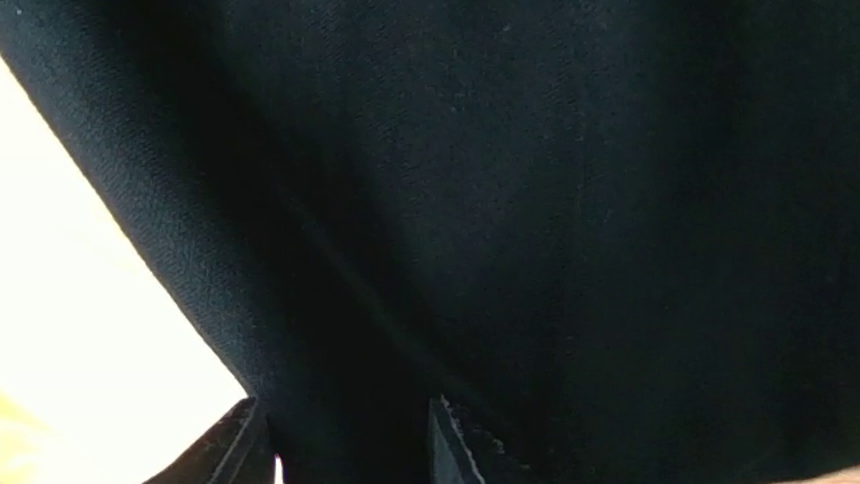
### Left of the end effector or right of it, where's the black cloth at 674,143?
To grasp the black cloth at 674,143, the jaws have to slide right.

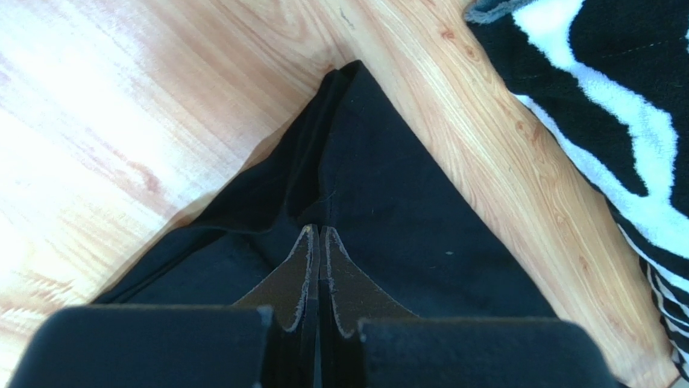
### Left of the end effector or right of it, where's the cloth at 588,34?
To grasp the cloth at 588,34, the jaws have to slide right.

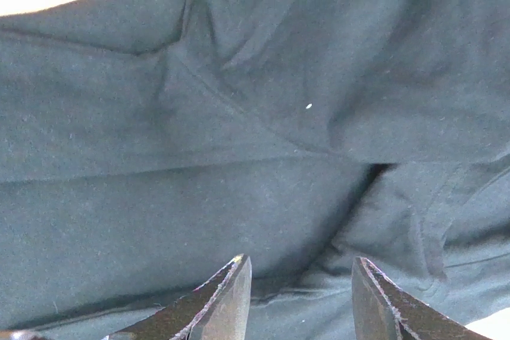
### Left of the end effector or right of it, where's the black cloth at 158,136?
To grasp the black cloth at 158,136, the jaws have to slide left.

